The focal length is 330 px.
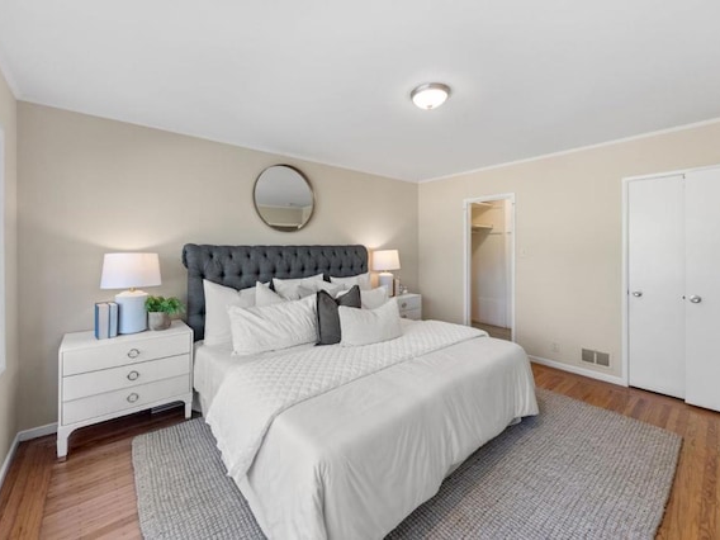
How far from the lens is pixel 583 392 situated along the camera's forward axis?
3.19 meters

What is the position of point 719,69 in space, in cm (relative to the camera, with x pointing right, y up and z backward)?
(216, 121, -205)

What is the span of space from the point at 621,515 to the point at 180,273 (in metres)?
3.41

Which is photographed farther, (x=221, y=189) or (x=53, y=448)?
(x=221, y=189)

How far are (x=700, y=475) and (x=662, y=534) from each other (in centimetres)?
70

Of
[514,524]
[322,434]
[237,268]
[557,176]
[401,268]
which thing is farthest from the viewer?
[401,268]

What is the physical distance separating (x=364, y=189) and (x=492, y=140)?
1.71m

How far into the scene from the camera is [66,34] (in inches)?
64.5

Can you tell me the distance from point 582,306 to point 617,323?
0.34 m

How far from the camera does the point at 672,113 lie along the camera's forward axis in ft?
8.83

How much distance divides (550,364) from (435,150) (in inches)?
108

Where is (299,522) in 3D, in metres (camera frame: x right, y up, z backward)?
(-0.23, -0.96, -1.25)

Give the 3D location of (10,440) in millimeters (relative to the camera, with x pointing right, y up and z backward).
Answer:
(-2266, -1105, -2080)

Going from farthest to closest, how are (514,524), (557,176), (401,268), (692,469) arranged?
(401,268) > (557,176) > (692,469) > (514,524)

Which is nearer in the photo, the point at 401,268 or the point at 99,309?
the point at 99,309

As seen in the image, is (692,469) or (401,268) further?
(401,268)

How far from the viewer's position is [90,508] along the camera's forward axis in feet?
5.61

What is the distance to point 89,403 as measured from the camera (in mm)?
2136

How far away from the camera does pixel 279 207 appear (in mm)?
3580

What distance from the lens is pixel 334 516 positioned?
1259mm

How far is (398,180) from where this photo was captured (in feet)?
15.9

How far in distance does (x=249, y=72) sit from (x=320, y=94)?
0.49 m

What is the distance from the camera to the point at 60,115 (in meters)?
2.38
